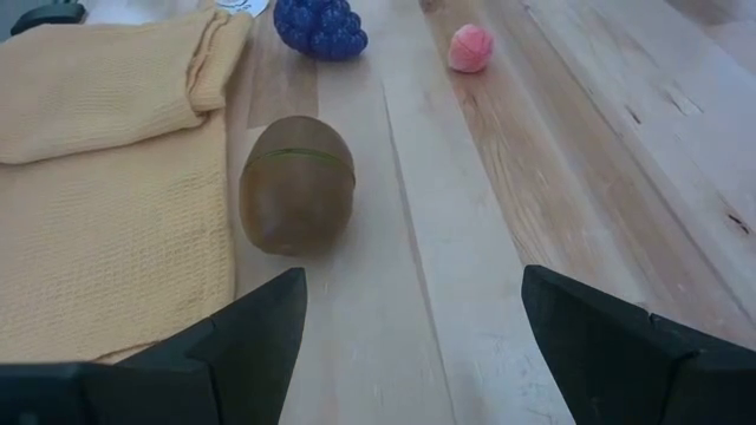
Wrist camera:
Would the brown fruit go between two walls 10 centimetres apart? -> yep
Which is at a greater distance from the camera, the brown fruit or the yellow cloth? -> yellow cloth
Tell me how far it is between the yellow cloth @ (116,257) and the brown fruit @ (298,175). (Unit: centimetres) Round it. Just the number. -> 10
